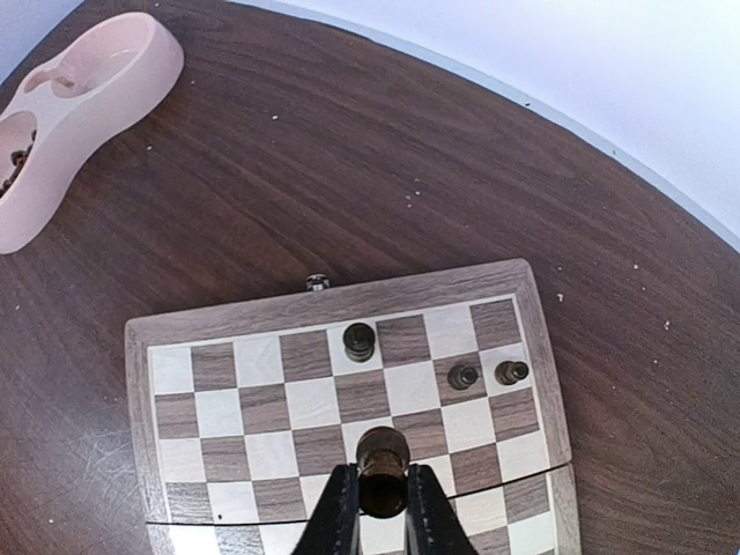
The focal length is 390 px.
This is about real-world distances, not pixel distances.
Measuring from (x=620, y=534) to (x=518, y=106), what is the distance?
385 mm

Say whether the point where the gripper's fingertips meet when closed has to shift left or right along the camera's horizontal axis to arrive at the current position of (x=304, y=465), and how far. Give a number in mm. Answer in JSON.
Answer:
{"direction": "left", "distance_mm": 44}

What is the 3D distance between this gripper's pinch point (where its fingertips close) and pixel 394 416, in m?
0.138

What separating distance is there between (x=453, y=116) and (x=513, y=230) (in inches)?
4.62

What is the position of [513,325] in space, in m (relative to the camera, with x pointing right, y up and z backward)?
(0.090, -0.033, -0.244)

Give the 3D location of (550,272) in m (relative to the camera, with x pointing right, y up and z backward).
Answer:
(0.135, 0.002, -0.283)

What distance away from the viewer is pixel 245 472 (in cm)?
21.2

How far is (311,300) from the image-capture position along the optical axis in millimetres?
247

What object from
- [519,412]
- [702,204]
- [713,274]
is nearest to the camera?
[519,412]

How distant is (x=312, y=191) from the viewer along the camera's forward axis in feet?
0.976

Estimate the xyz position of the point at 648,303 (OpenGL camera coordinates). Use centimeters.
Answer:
(23.1, -2.5, -27.8)

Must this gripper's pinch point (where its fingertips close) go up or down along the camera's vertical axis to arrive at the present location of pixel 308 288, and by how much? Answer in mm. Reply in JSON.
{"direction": "up", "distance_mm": 45}

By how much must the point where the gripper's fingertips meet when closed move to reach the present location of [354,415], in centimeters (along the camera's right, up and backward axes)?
(-1.4, -3.0, -13.4)

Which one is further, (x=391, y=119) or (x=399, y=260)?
(x=391, y=119)

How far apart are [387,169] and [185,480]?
271mm

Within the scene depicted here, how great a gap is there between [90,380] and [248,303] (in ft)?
0.516

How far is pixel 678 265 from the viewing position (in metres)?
0.290

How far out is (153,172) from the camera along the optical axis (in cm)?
30.2

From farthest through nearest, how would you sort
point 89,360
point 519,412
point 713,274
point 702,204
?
point 702,204, point 713,274, point 89,360, point 519,412

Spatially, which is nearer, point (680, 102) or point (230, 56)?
point (680, 102)

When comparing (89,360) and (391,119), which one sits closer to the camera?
(89,360)

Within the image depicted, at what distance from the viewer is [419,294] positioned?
0.250 meters

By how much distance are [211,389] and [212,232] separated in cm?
12.2

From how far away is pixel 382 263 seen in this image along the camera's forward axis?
0.281m

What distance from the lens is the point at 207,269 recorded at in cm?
27.6

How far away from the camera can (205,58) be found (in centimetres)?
34.6

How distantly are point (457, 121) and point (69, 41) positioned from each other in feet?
1.804
